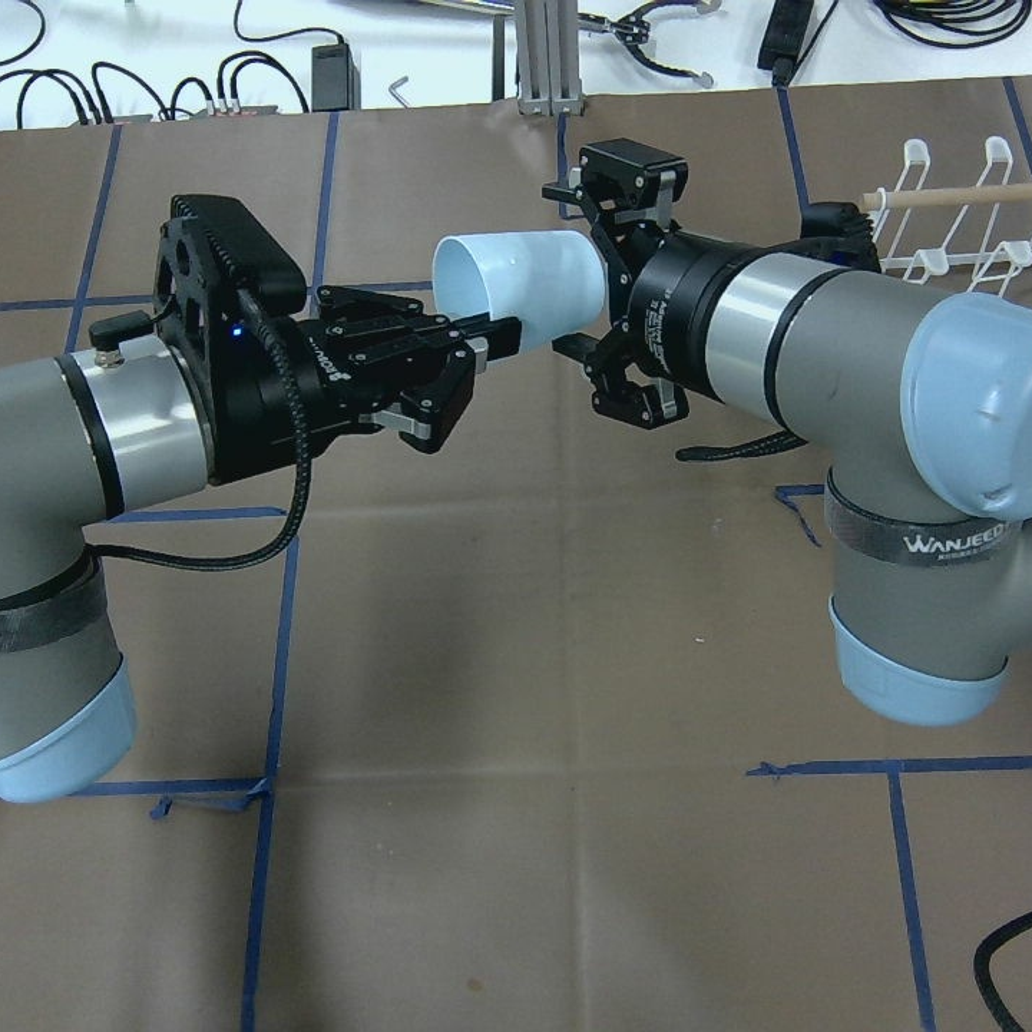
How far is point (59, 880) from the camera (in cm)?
77.5
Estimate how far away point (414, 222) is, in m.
1.03
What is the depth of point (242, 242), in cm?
41.5
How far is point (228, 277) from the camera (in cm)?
40.6
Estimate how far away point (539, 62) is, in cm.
100.2
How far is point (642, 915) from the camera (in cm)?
73.8
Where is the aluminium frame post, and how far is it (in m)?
(546, 63), 1.006 m
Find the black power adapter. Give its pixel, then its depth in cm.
(334, 79), 120.5 cm
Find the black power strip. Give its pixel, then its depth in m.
(784, 29), 1.192 m
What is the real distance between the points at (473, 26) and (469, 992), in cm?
108.0
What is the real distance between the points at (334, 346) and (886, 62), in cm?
96.0
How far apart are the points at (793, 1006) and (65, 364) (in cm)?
63.1
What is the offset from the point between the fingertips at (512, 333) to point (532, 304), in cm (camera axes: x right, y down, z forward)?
1.1, -1.6, 0.1
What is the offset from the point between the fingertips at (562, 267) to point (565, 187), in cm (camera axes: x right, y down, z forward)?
0.1, -3.5, -4.0
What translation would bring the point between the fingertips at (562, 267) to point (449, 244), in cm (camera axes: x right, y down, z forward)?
-6.6, -0.9, -1.9
